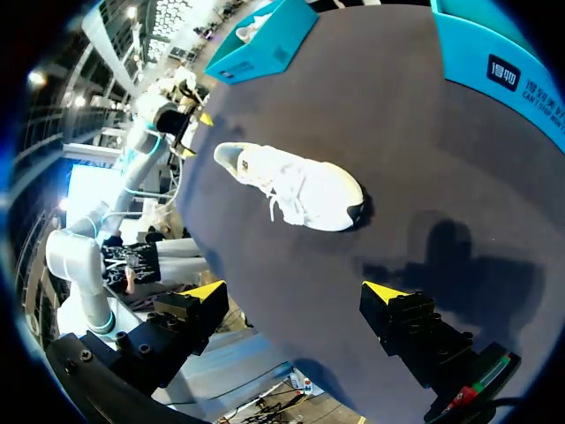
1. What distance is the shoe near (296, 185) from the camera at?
25.9 centimeters from the camera.
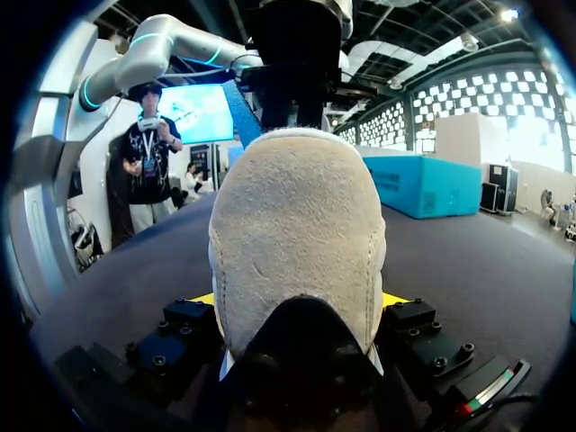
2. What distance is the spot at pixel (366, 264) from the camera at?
6.2 centimeters from the camera.
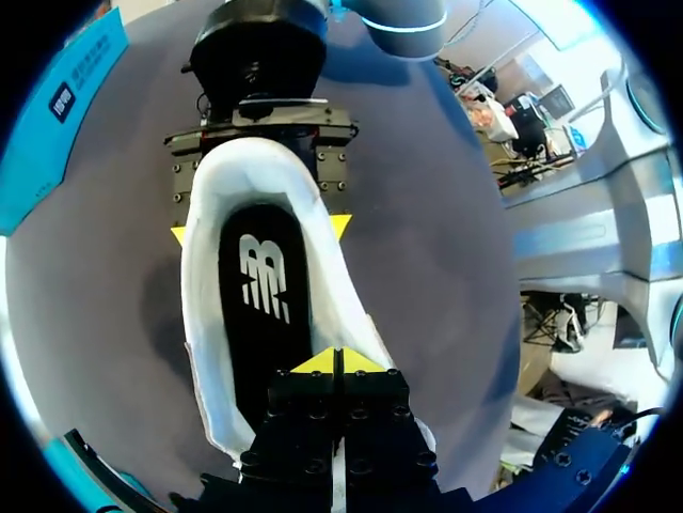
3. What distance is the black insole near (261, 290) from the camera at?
13.9 centimeters from the camera.
